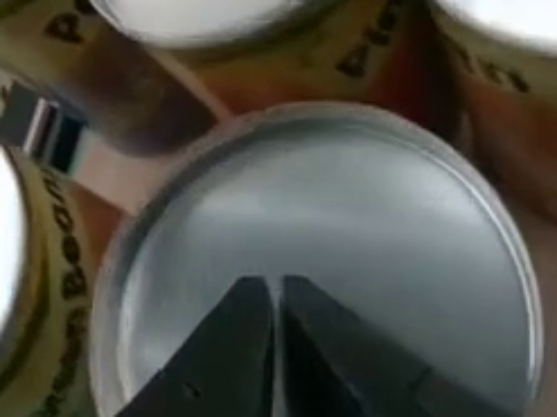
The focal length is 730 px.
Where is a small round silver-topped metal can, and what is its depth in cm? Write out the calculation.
Position in the image: (323, 194)
Opposite edges: (107, 261), (528, 261)
Size in pixels = 528 - 107 = 421 px
Actual size ≈ 6.6 cm
Distance from the camera = focal length * actual size / size in pixels = 730 * 6.6 / 421 = 11.4 cm
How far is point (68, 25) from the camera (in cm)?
17.6
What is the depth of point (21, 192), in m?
0.136
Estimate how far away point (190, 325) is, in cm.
11.7
